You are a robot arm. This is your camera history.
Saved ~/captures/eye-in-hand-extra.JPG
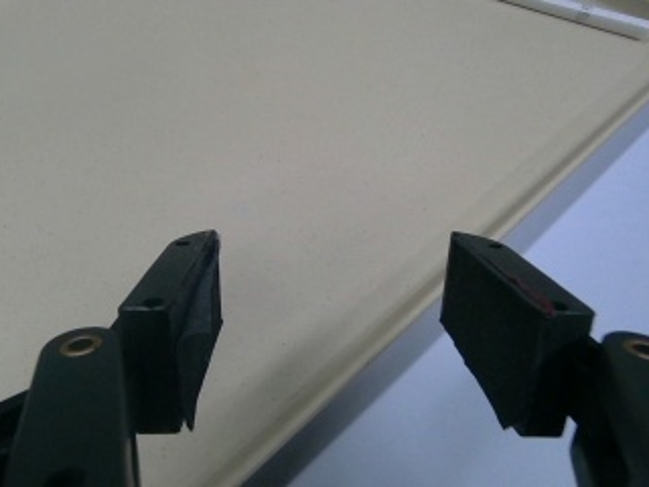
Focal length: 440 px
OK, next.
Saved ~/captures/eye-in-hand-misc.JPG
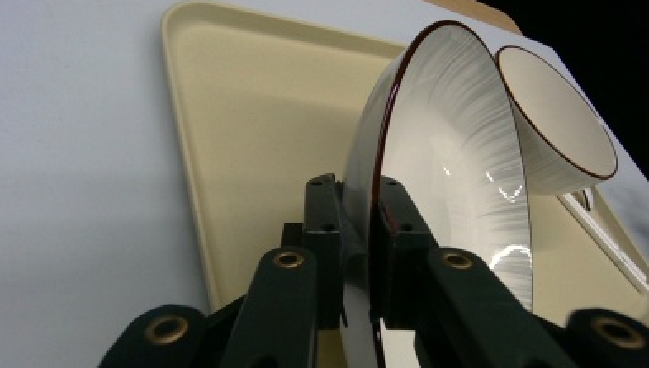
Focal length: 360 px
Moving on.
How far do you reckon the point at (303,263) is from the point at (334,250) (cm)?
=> It comes to 1.1 centimeters.
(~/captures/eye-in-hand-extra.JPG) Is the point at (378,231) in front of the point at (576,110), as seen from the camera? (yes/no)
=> yes
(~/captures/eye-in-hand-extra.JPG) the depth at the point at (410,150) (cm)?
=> About 23.3 centimeters.
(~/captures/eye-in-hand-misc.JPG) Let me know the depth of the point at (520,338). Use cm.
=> 5.4 centimeters from the camera.
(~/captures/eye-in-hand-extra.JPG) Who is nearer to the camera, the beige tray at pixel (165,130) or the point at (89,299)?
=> Closer: the point at (89,299)
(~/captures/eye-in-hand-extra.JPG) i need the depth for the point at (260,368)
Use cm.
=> Roughly 16.7 centimeters from the viewpoint.
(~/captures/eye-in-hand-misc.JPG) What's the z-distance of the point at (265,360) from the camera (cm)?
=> The camera is 5.1 centimeters from the point at (265,360).
